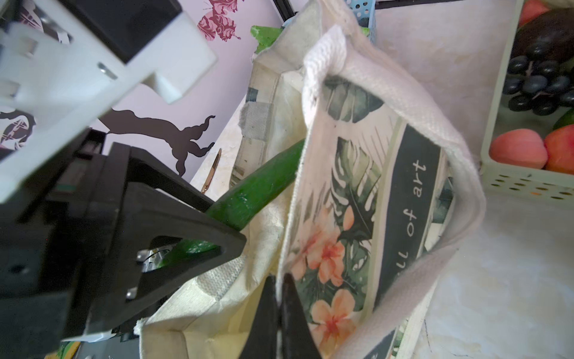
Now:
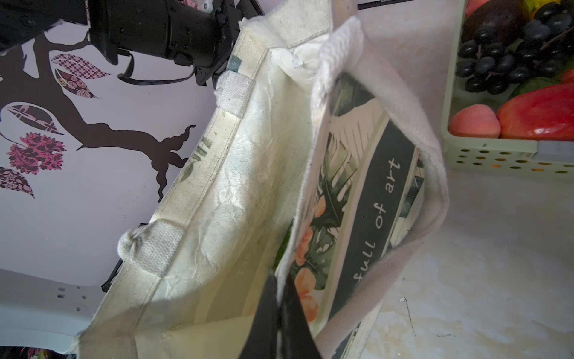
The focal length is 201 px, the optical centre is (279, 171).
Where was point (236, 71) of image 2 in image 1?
moved
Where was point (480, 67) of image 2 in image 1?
[529, 86]
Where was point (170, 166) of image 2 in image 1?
[189, 155]
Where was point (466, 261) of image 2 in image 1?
[491, 285]
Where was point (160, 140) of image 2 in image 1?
[181, 129]
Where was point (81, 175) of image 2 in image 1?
hidden
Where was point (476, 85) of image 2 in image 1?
[521, 105]
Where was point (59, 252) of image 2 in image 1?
hidden
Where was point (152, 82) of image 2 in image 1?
hidden
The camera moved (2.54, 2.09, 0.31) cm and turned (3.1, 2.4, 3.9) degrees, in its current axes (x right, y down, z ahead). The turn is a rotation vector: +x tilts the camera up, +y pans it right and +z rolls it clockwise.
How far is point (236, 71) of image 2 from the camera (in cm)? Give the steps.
In image 1: it moved, so can't triangulate
Depth ≈ 19.0 cm
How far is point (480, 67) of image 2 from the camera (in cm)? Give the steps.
In image 1: (529, 86)
Lens distortion: small, but non-square pixels can throw off triangulation
Depth ≈ 24.1 cm
